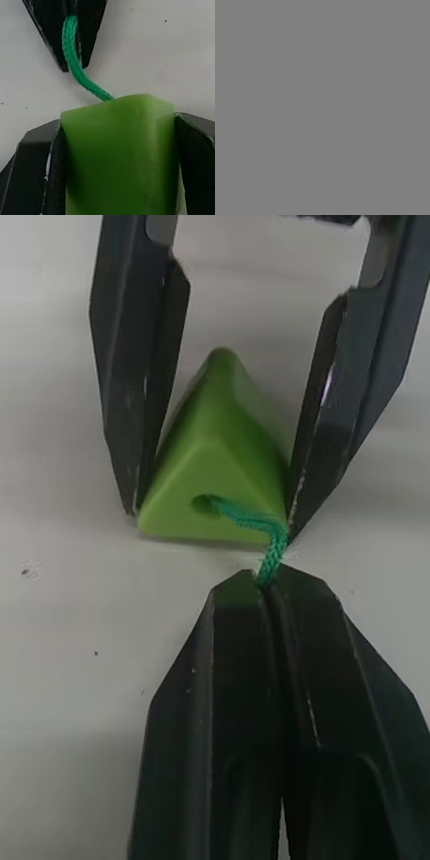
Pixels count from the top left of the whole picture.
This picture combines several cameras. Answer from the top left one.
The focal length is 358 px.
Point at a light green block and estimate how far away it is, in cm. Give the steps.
Location: (119, 159)
Opposite edges: (68, 168), (177, 161)
Span in the image = √((177 - 68)² + (168 - 161)²) = 109 px
Real span ≈ 2.7 cm
Depth = focal length · real span / span in the image = 358 · 2.7 / 109 = 8.9 cm
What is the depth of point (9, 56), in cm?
10.4
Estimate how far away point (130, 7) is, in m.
0.106
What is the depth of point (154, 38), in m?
0.104
